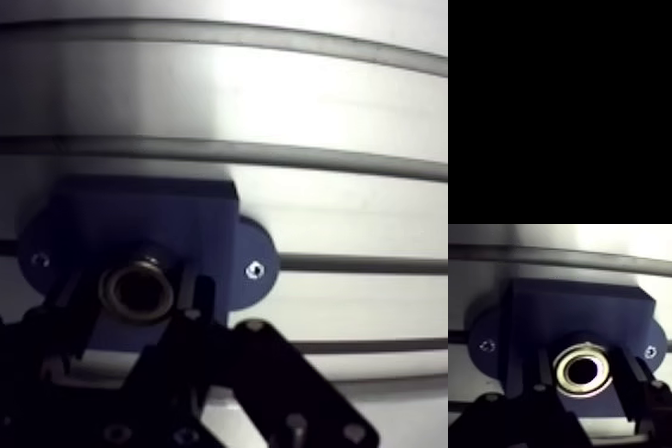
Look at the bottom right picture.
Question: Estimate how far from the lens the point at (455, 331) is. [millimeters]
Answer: 201

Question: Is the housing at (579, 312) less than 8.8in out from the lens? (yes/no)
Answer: yes

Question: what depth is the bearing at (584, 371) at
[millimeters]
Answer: 183

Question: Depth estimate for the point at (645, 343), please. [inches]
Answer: 7.4

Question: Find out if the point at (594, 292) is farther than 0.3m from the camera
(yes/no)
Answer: no

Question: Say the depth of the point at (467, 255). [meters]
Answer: 0.183

